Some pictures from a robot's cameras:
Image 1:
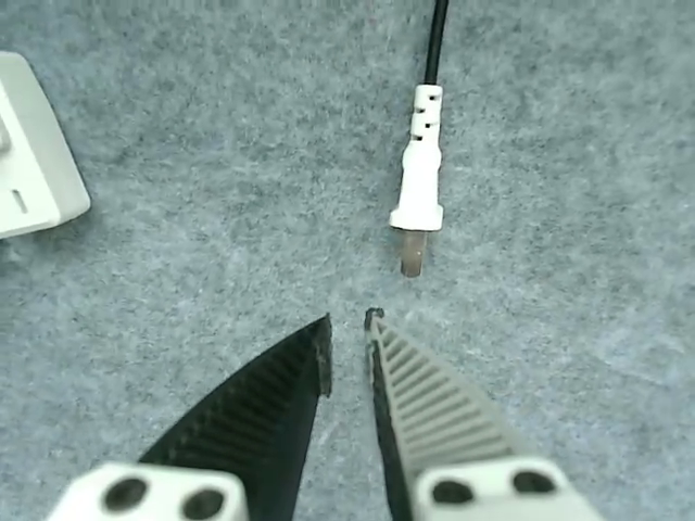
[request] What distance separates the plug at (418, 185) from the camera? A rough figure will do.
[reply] 133 mm.
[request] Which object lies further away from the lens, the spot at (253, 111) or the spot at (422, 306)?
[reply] The spot at (422, 306).
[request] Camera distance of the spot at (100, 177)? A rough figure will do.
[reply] 155 mm.
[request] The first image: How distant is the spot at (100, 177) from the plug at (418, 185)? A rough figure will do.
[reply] 100 mm.
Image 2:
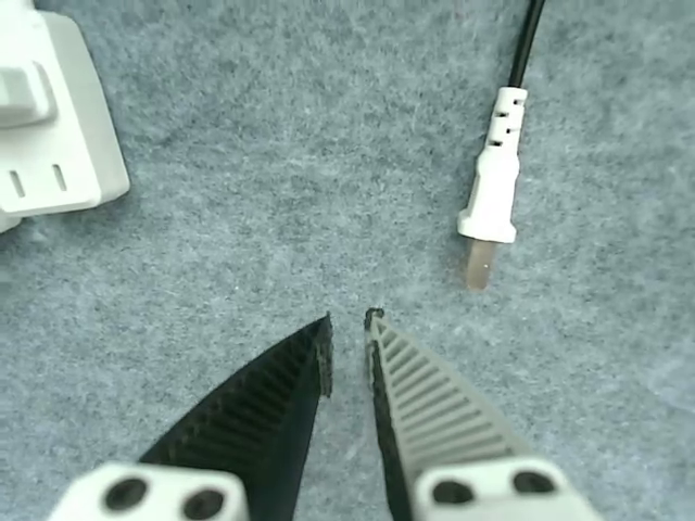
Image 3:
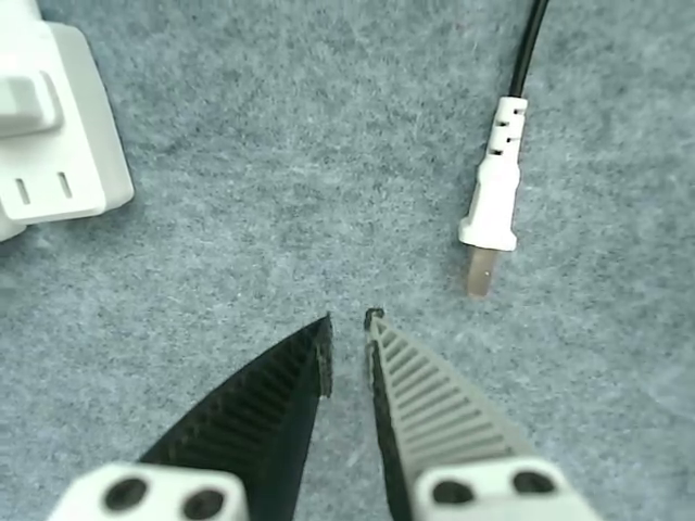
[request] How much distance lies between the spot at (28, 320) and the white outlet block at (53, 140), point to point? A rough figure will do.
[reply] 78 mm.
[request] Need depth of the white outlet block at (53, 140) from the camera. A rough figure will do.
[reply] 124 mm.
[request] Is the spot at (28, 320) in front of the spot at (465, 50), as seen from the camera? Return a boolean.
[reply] False
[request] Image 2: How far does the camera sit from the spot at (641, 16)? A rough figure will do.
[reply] 122 mm.
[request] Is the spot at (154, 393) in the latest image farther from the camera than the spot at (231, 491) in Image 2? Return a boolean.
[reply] True
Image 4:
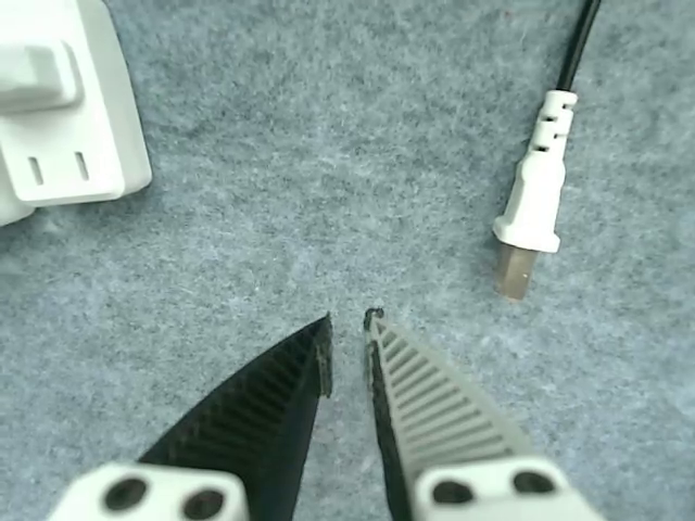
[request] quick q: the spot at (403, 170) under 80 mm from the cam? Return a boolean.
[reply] False
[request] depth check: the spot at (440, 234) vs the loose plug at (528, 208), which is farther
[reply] The spot at (440, 234).
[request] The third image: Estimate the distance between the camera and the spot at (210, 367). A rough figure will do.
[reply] 173 mm.
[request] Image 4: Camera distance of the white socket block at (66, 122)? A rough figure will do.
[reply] 116 mm.
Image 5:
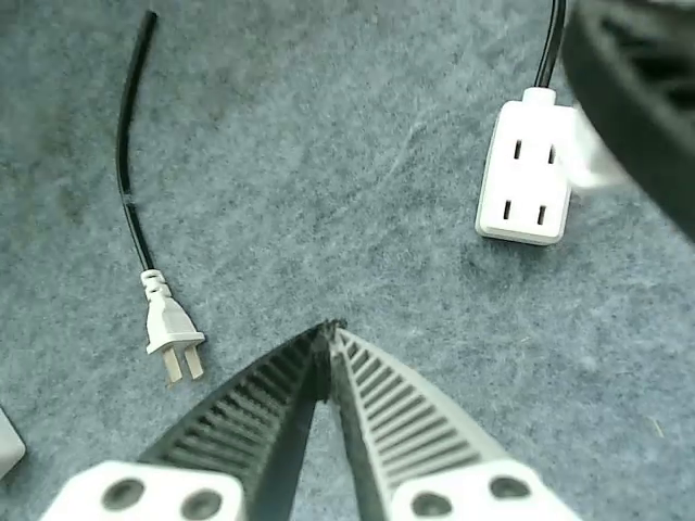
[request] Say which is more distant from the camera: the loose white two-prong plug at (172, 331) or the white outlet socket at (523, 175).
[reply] The loose white two-prong plug.
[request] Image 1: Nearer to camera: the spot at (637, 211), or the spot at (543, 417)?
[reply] The spot at (637, 211).
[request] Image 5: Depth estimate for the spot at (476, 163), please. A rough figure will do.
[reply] 199 mm.
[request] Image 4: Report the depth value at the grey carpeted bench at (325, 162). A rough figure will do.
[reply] 136 mm.
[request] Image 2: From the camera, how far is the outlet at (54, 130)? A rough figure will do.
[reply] 122 mm.
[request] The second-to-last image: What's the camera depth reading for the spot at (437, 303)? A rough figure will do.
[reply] 151 mm.
